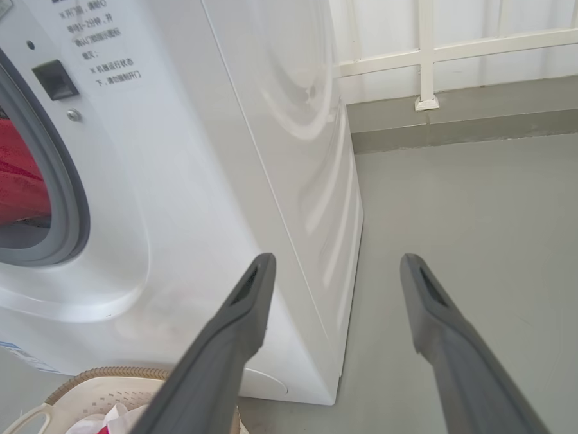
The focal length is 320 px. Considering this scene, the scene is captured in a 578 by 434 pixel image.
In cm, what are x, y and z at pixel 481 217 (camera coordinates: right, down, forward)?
(45.7, 0.0, 70.3)

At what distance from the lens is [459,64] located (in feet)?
3.624

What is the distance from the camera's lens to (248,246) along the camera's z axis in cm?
25.6

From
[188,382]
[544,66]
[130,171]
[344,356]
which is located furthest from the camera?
[544,66]

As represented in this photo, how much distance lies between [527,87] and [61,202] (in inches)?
52.35

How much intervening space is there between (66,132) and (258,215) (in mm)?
154

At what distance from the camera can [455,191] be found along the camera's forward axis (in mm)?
807

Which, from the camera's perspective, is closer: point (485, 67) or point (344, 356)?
point (344, 356)

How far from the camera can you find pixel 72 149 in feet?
0.881

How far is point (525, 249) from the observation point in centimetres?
58.9

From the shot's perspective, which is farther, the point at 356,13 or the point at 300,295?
the point at 356,13

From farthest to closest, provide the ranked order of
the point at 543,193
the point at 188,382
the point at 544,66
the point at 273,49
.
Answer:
the point at 544,66, the point at 543,193, the point at 273,49, the point at 188,382

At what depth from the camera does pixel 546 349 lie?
0.430 meters

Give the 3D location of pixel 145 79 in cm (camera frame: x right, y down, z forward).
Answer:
(-7.9, -7.6, 19.0)

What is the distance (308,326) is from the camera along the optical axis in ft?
1.177

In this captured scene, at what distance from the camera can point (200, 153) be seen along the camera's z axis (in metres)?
0.211

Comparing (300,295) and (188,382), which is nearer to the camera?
(188,382)

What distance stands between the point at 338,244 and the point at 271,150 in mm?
265

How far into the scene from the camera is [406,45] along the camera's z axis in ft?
3.527

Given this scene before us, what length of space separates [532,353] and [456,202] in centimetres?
42.4

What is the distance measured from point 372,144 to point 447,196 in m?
0.363

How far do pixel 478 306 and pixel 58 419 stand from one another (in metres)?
0.680

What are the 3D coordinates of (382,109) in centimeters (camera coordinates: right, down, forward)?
(35.0, -40.5, 118.2)
